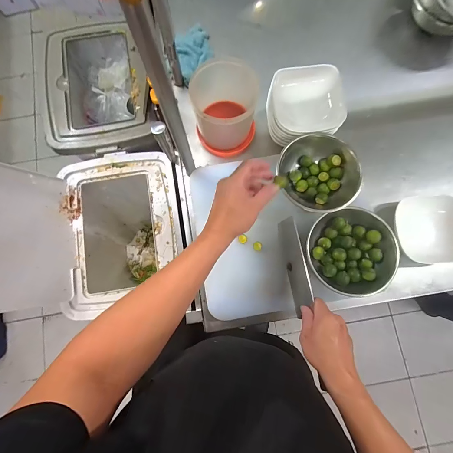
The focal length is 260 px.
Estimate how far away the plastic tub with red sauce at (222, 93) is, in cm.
57.8
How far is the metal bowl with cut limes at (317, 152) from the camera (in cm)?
56.2
